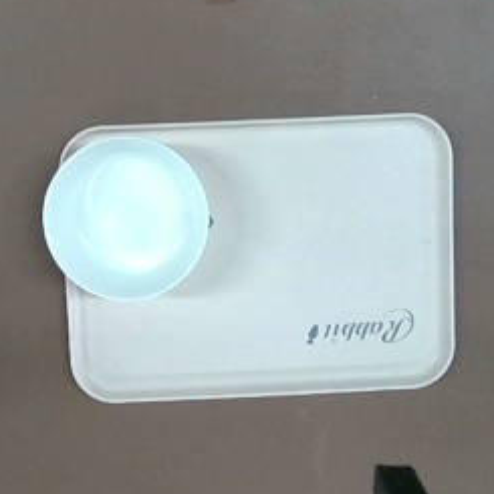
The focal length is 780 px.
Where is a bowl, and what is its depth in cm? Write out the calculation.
Position in the image: (124, 210)
Edge pixels: (43, 218), (208, 218)
Span in pixels = 208 - 43 = 165 px
Actual span ~ 12.1 cm
Depth = focal length * actual span / span in pixels = 780 * 12.1 / 165 = 57.2 cm
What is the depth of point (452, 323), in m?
0.624
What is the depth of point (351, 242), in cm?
61.8
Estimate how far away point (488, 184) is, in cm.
61.7
